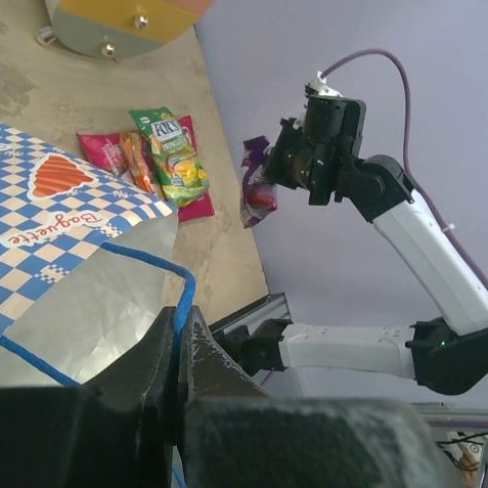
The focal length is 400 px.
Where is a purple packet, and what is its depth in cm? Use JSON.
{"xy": [258, 202], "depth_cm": 65.7}
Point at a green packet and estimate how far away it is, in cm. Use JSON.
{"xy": [181, 173], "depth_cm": 63.9}
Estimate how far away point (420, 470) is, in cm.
2.9
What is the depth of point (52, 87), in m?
0.595
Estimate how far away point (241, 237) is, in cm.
90.9
